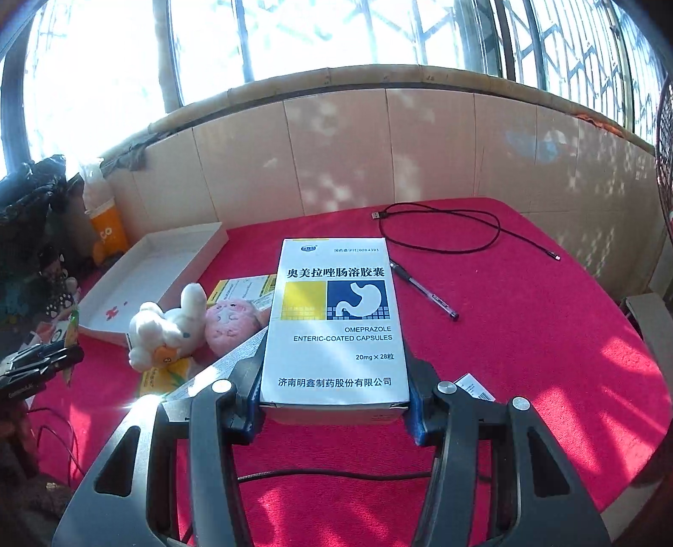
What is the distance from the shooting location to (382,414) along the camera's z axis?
8.3 centimetres

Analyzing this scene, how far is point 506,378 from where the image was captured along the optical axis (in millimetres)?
192

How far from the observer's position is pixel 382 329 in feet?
0.32

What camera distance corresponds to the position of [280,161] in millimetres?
482

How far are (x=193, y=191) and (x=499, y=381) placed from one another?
62.9cm

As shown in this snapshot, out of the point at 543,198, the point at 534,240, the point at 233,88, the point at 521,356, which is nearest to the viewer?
the point at 521,356

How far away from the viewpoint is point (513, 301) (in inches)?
10.46

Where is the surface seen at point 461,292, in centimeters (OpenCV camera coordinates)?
(15.4, 2.3, 29.6)

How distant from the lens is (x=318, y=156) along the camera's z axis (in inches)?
18.96

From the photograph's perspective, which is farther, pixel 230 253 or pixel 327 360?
pixel 230 253

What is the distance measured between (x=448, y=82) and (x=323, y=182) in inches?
14.68

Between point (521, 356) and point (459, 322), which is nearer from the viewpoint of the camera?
point (521, 356)

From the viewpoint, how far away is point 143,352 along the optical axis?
19.2 centimetres

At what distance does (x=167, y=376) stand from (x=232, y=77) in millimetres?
686

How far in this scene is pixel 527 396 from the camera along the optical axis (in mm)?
170

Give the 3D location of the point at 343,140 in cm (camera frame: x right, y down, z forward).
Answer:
(1.4, -26.1, 46.6)

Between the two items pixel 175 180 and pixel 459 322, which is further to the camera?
pixel 175 180

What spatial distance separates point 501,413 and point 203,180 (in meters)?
0.60

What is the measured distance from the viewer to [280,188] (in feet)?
1.69

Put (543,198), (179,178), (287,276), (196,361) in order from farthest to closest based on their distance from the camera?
(543,198)
(179,178)
(196,361)
(287,276)

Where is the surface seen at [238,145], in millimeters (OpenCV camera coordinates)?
(-196, -258, 455)

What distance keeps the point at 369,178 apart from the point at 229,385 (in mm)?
506

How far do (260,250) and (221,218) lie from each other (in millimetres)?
174
